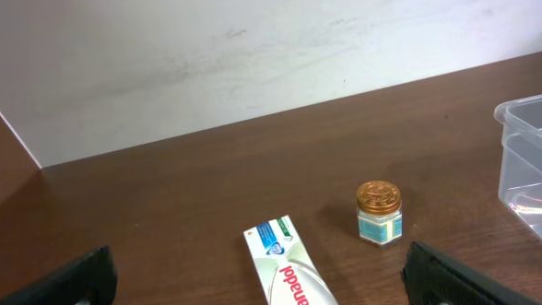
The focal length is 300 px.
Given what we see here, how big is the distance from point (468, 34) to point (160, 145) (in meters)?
0.645

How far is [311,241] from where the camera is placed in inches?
12.51

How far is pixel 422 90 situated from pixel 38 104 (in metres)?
0.776

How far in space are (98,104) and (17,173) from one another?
235 mm

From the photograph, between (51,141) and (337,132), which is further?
(51,141)

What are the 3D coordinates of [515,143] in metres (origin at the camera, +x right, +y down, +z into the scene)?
(0.212, -0.008, 0.262)

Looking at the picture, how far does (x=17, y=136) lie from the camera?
645 millimetres

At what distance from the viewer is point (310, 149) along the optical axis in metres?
0.479

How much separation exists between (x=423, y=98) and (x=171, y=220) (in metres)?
0.469

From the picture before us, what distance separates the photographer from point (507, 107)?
0.882ft

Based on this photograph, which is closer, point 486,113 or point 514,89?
point 486,113

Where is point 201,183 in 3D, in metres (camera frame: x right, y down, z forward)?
(-0.109, 0.049, 0.466)

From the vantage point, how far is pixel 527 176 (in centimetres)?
25.8

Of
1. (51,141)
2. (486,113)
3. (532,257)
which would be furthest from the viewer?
(51,141)

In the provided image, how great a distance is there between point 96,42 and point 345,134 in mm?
492

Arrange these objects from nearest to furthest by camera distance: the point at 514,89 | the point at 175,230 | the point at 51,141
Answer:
1. the point at 175,230
2. the point at 514,89
3. the point at 51,141

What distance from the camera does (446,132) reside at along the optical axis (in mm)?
433

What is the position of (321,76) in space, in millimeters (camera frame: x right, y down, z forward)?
(100, -151, 602)

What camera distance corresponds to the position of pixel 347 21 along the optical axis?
0.554m

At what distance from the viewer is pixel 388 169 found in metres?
0.392

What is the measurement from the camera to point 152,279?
0.321m

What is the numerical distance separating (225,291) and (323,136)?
0.300 metres

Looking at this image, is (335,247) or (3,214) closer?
(335,247)
